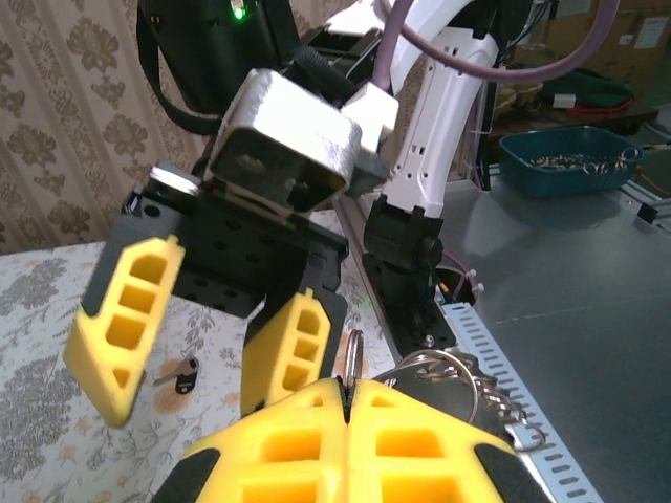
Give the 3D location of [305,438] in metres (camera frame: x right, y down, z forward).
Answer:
(-0.006, 0.033, 0.072)

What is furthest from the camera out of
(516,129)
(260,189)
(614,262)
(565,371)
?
(516,129)

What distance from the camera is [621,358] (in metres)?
0.472

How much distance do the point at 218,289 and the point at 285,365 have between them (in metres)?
0.060

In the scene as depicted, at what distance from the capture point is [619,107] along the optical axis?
1211mm

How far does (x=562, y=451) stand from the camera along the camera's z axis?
39.1 centimetres

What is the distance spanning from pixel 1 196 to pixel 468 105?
74.8cm

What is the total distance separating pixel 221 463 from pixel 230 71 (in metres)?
0.184

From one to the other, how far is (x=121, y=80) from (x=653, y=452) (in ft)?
2.651

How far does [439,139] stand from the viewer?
1.434 feet

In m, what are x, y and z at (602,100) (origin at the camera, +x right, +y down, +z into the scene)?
(0.785, -0.454, 1.205)

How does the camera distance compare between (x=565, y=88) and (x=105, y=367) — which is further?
(x=565, y=88)

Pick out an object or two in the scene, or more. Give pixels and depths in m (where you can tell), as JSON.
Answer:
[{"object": "dark key", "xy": [180, 369], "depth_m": 0.478}, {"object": "thin keyring", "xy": [352, 353]}]

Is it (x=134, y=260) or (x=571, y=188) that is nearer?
(x=134, y=260)

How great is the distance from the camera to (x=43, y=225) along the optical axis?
28.49 inches

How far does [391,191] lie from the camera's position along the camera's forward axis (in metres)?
0.463

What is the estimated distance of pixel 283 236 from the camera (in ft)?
0.592

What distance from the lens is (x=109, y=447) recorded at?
16.07 inches
